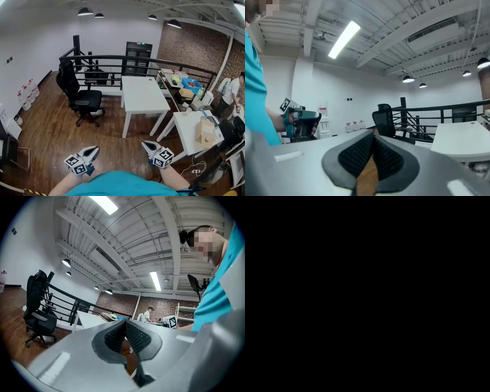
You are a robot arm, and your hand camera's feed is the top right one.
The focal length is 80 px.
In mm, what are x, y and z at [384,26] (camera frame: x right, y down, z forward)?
(456, -2041, 1772)

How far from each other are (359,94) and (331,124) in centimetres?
160.3

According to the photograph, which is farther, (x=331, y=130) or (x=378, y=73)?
(x=378, y=73)

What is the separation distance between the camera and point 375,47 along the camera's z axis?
2.552 m

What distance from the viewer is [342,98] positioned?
3.104 m

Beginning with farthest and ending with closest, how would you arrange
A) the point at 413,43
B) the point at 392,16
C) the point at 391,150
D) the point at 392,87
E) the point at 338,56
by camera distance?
the point at 392,87, the point at 338,56, the point at 413,43, the point at 392,16, the point at 391,150

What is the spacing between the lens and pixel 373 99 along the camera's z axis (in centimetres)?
376.4

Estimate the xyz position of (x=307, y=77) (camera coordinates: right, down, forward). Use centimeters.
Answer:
(-208.5, -65.4, 239.3)

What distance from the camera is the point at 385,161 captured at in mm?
85

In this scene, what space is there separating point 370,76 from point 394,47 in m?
1.711

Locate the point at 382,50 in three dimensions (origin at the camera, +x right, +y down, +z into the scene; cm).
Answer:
(49.0, -164.2, 245.3)

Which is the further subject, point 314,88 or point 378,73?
point 378,73

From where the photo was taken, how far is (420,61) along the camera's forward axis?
3009mm

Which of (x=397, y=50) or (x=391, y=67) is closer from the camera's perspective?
(x=397, y=50)

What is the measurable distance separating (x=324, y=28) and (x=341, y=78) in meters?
1.839

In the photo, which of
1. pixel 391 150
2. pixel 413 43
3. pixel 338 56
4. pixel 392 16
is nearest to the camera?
pixel 391 150

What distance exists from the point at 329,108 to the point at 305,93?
98.9 centimetres

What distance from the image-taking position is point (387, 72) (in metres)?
4.285

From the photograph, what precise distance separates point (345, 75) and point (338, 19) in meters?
1.993

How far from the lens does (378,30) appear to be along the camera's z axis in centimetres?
189.7

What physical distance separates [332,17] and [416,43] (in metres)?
2.799

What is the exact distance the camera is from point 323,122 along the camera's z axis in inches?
97.44

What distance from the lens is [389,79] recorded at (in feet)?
14.167
